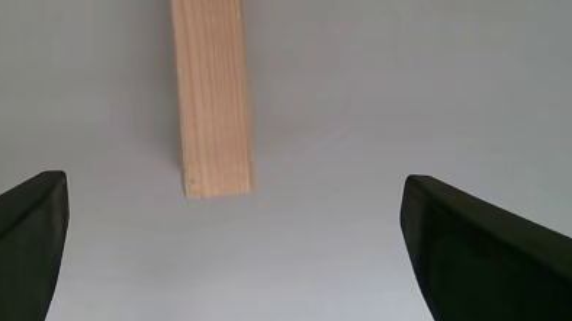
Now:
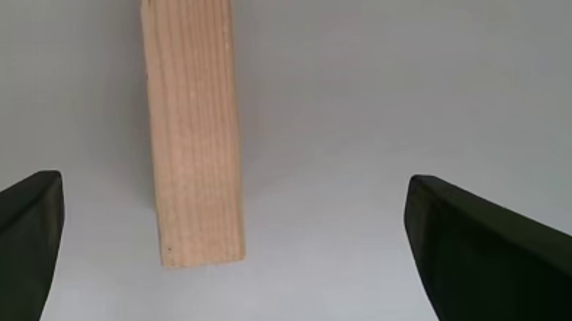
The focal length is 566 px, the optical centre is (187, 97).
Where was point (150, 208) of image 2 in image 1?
[172, 166]
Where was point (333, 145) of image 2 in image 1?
[327, 112]
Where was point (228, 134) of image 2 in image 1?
[240, 86]
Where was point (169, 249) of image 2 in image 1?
[192, 182]
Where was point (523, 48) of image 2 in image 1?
[485, 29]
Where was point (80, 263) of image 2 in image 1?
[113, 214]
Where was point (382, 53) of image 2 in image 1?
[366, 33]
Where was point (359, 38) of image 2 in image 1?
[346, 21]
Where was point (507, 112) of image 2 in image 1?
[474, 84]
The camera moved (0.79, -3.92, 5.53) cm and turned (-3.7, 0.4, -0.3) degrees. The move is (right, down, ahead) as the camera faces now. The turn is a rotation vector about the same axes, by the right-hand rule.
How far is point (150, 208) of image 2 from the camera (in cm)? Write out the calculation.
In image 1: (172, 166)
Lens distortion: small
Corrected for the turn = (172, 166) rotated by (3.7, -0.4, 0.3) degrees = (168, 129)
Disparity in y = 129 - 208 = -79 px
Pixels from centre = 129 - 97 = 32 px
Depth = (focal length * move down - pixels from centre * move ahead) / disparity = (566 * (-3.92) - 32 * 5.53) / (-79) = (-2218.72 - 176.96) / (-79) = -2395.68 / (-79) = 30.3 cm
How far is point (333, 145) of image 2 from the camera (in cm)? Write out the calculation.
In image 1: (327, 112)
Lens distortion: small
Corrected for the turn = (327, 112) rotated by (3.7, -0.4, 0.3) degrees = (323, 76)
Disparity in y = 76 - 145 = -69 px
Pixels from centre = 76 - 97 = -21 px
Depth = (focal length * move down - pixels from centre * move ahead) / disparity = (566 * (-3.92) - (-21) * 5.53) / (-69) = (-2218.72 - (-116.13)) / (-69) = -2102.59 / (-69) = 30.5 cm
